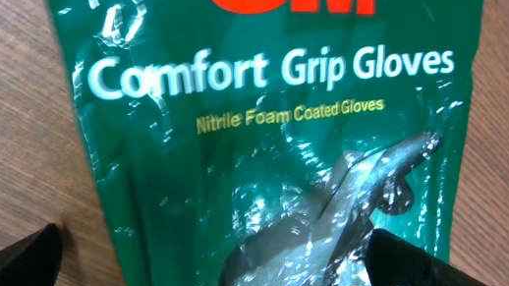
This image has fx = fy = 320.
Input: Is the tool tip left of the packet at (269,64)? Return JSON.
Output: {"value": true}
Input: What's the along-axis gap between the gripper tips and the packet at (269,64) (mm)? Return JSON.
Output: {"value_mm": 28}
